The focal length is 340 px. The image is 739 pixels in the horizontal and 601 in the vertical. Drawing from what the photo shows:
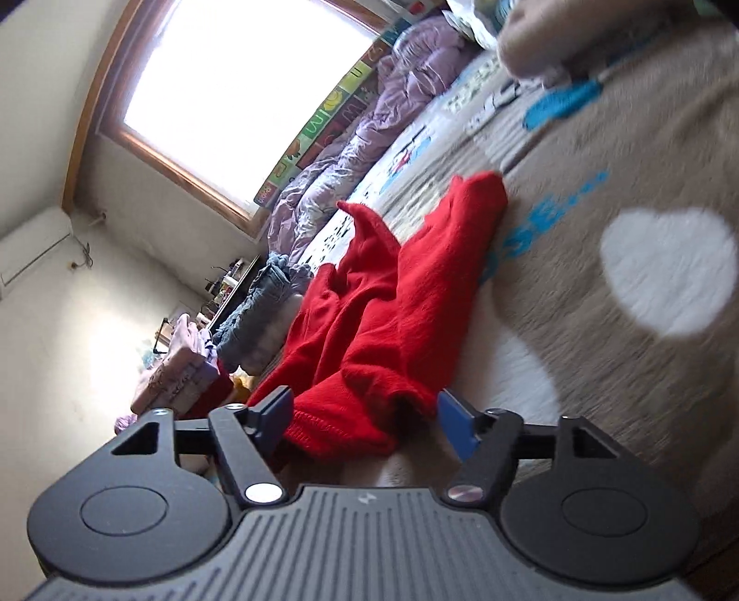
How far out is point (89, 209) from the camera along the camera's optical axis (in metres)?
2.067

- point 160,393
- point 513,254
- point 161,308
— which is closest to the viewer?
point 513,254

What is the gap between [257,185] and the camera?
6.473 feet

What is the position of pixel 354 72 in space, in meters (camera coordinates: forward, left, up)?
(1.439, 0.055, 1.219)

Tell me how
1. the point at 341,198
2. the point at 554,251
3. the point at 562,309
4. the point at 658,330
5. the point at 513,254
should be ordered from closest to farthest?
the point at 658,330 < the point at 562,309 < the point at 554,251 < the point at 513,254 < the point at 341,198

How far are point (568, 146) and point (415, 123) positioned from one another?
3.584ft

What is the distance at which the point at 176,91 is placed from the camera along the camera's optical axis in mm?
1612

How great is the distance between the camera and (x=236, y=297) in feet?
6.375

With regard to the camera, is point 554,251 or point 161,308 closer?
point 554,251

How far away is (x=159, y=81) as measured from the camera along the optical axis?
61.51 inches

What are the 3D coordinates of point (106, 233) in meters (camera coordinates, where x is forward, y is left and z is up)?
(2.116, 2.046, 0.629)

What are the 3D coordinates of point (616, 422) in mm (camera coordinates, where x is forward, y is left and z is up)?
(93, -89, -39)

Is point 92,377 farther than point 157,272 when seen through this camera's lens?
No

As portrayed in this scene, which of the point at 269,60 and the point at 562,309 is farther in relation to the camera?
the point at 269,60

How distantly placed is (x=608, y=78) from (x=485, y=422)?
304 millimetres

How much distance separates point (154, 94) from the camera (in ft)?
5.303

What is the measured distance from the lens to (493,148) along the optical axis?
0.336m

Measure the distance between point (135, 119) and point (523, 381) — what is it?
2682 millimetres

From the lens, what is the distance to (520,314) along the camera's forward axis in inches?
6.64

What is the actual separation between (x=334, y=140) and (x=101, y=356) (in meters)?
1.859

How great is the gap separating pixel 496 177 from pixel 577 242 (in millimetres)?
94

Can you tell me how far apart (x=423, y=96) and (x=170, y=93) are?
5.388ft

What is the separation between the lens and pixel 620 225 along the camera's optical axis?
131 mm
